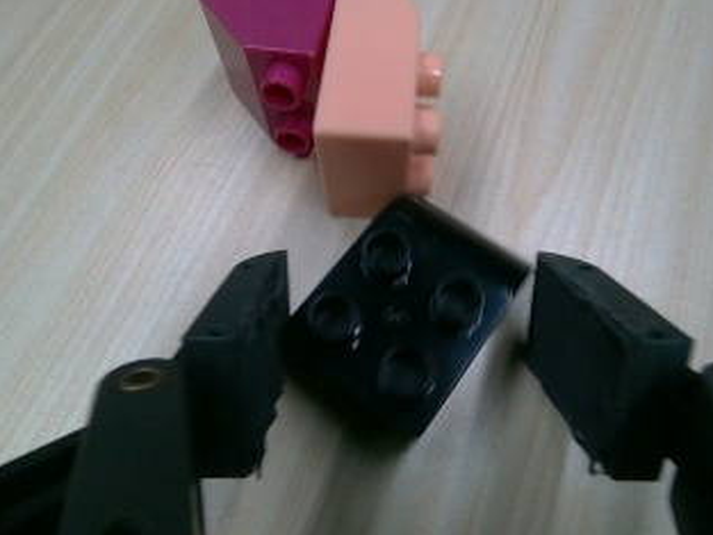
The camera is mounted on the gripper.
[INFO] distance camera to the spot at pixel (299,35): 105 millimeters
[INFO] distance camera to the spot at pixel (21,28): 157 millimeters
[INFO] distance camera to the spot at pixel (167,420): 57 millimeters
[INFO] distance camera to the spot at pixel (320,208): 124 millimeters
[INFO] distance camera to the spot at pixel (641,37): 142 millimeters
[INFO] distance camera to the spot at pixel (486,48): 144 millimeters
